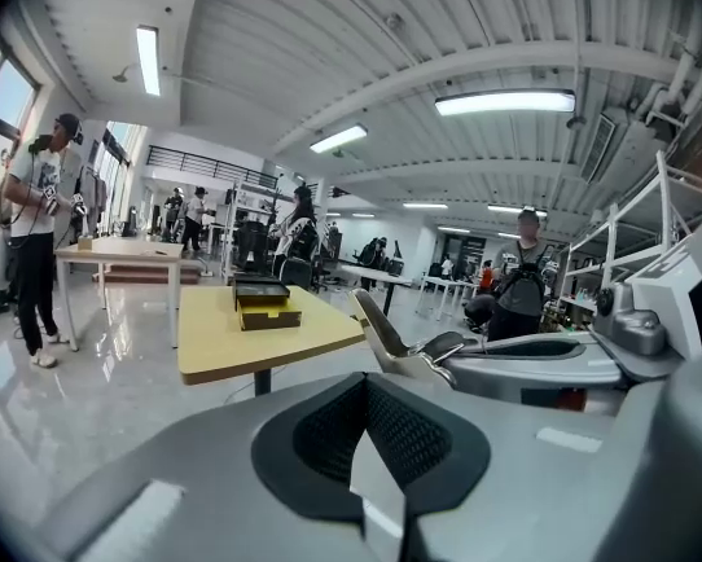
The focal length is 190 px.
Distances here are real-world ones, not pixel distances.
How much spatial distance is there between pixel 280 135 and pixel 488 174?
38.385ft

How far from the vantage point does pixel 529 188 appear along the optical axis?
8230mm

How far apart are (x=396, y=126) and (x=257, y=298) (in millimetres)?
9033

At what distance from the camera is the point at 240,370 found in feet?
4.034

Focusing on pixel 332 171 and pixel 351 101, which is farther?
pixel 332 171

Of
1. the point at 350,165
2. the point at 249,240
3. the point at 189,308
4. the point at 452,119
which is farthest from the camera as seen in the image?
the point at 350,165

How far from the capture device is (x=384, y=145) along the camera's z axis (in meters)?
8.893

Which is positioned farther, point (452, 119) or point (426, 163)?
point (426, 163)

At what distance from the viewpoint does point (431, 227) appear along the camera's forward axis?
17.290 metres

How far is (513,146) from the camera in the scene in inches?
221.92

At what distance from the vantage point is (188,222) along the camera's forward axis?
11.003m

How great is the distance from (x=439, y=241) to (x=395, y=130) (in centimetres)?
1229.2

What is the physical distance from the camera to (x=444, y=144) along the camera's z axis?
742.0cm

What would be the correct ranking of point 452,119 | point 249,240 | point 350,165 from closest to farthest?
point 452,119 → point 249,240 → point 350,165

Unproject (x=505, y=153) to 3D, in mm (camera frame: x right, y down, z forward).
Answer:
(6791, -5790, 6290)

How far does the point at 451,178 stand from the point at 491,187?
8.922 feet

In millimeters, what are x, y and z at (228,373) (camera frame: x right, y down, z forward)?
(-850, 631, 1164)

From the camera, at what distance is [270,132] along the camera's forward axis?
8803mm

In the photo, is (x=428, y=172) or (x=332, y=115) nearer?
(x=332, y=115)

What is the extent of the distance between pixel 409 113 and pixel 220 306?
8741 mm

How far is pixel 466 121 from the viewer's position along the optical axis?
5.414 m

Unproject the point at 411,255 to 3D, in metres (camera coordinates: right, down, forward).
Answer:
(5.470, -2.326, 17.177)

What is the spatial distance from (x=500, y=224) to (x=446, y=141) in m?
12.502
